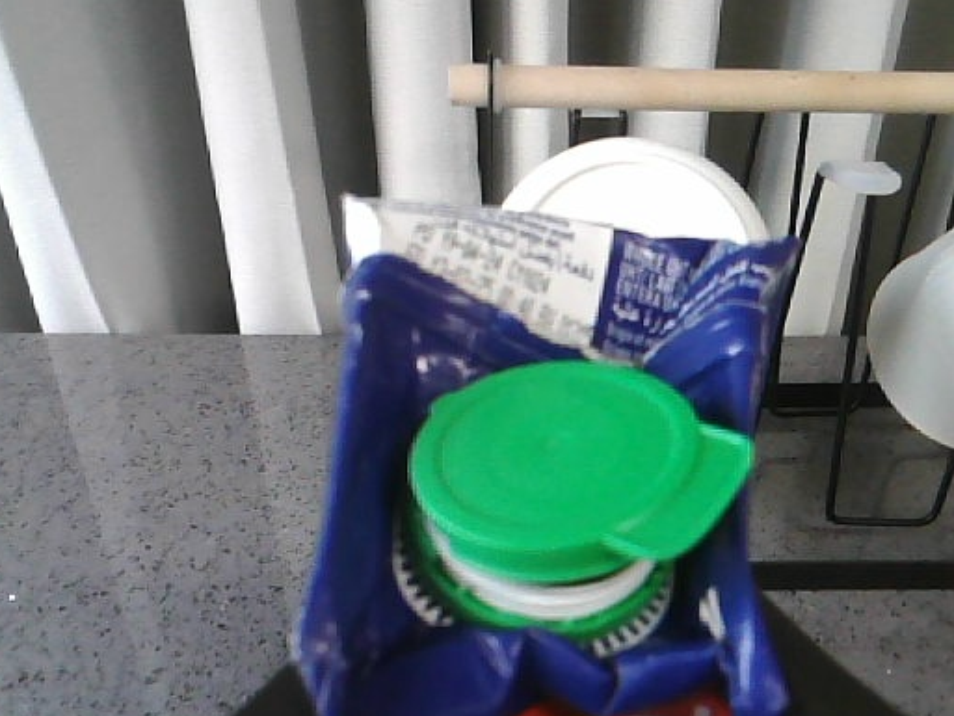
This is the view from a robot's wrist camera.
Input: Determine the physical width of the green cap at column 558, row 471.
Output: 0.032 meters
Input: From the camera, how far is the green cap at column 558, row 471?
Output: 0.087 meters
